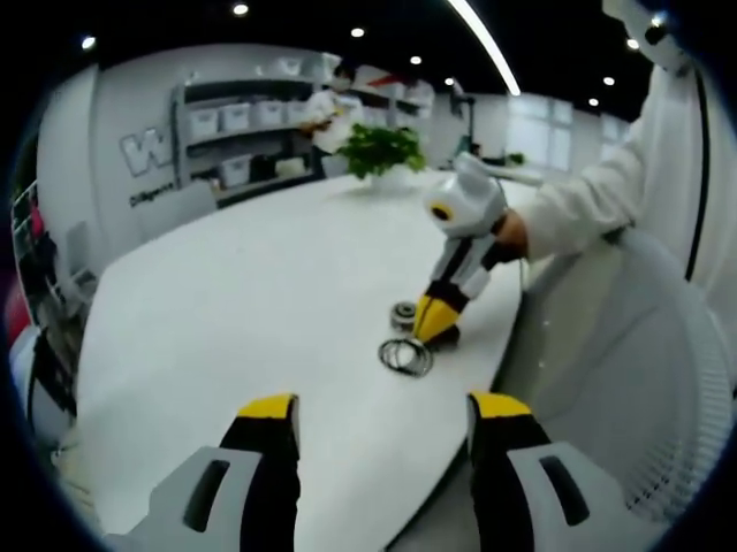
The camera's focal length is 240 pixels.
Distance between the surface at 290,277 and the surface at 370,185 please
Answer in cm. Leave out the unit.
90.6

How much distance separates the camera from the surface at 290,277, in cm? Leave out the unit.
41.2

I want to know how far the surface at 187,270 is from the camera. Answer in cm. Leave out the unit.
45.1

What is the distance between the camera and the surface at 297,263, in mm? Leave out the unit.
456

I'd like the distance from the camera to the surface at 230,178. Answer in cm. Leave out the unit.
187.1

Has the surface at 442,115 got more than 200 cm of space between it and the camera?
Yes

